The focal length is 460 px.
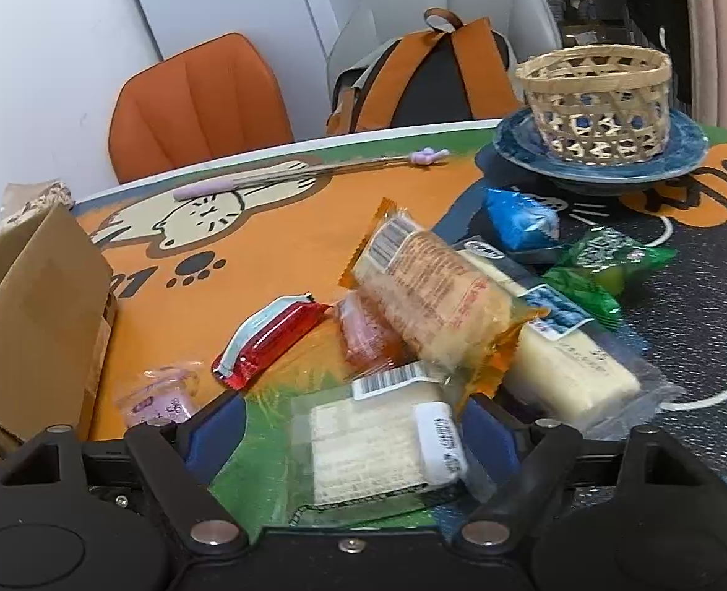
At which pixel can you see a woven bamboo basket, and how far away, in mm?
(596, 105), 234 mm

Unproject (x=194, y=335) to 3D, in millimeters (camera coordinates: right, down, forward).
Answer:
(-107, 26, 280)

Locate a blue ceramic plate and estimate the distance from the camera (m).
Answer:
(512, 146), 0.295 m

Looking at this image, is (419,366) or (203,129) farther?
(203,129)

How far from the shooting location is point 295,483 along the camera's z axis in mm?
158

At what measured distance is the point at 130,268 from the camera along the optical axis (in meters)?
0.388

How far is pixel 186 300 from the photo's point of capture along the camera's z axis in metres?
0.315

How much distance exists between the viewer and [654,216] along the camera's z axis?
0.244m

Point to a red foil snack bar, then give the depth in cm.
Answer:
(271, 341), 23.5 cm

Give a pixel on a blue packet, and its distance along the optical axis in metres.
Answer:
(518, 217), 0.230 metres

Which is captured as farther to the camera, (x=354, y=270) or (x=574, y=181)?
(x=574, y=181)

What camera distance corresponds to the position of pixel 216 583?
0.047m

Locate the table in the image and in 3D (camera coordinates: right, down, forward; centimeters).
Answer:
(276,251), at (-6.4, -3.2, 33.4)

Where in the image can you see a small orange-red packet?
(369, 338)

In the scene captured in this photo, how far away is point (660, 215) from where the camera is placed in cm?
24.3

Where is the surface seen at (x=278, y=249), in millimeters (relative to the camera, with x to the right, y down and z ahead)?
(-62, -33, 333)

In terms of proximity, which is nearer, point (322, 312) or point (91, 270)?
point (322, 312)

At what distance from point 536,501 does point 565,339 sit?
111 millimetres

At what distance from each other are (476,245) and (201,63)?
1.058 m

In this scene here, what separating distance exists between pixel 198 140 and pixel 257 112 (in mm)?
186

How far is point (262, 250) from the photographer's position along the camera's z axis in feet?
1.116

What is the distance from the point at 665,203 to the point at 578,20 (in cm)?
277.5

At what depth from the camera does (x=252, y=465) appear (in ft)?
0.626
